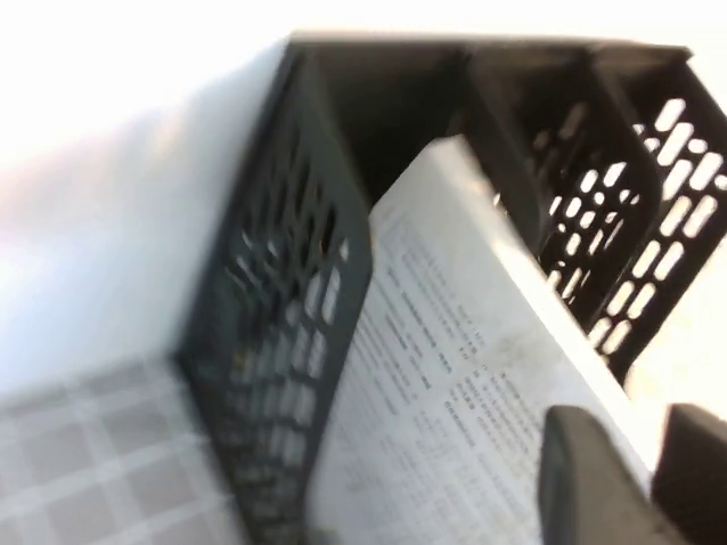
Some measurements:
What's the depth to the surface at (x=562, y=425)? 101 mm
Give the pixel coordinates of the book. (x=455, y=376)
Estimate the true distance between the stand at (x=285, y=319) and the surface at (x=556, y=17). 212 mm
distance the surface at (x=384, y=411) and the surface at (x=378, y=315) 55 mm
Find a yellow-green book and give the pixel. not in the image
